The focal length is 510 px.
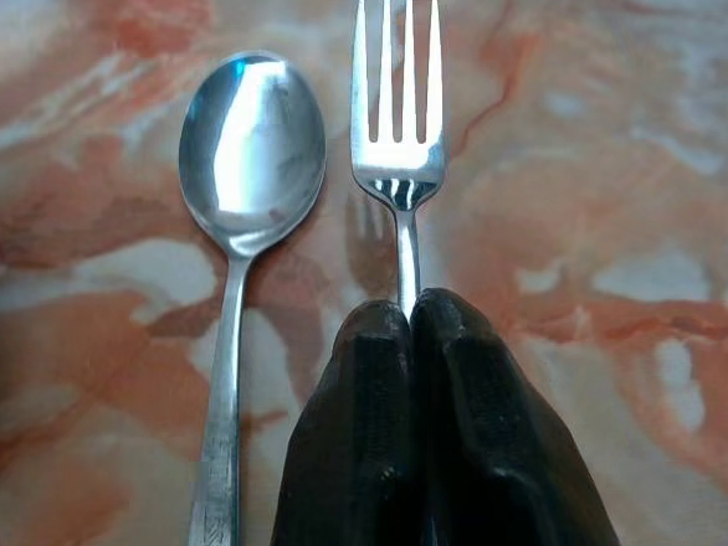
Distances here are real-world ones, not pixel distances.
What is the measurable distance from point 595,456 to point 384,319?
0.228ft

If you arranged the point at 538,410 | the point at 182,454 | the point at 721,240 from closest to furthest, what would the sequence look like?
the point at 538,410, the point at 182,454, the point at 721,240

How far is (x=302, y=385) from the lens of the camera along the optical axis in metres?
0.122

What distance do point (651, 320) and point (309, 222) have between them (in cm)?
9.9

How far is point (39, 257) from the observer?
0.448ft

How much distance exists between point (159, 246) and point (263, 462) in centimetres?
6.6

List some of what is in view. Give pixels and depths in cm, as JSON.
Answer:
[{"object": "fork", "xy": [408, 120], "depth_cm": 14.0}]

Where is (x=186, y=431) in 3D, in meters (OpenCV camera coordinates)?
(-0.041, 0.037, 0.117)

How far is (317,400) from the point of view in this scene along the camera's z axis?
7.3cm

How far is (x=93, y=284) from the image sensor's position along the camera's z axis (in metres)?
0.133

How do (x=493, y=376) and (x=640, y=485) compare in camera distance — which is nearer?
(x=493, y=376)

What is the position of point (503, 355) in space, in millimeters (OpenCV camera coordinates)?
(20, 12, 73)

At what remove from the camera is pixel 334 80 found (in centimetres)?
17.1

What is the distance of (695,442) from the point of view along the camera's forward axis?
12.3cm

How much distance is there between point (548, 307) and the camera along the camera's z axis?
13.7 centimetres

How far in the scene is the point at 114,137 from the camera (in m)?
0.157

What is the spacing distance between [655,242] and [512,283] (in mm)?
50

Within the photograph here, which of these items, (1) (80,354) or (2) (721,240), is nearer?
(1) (80,354)
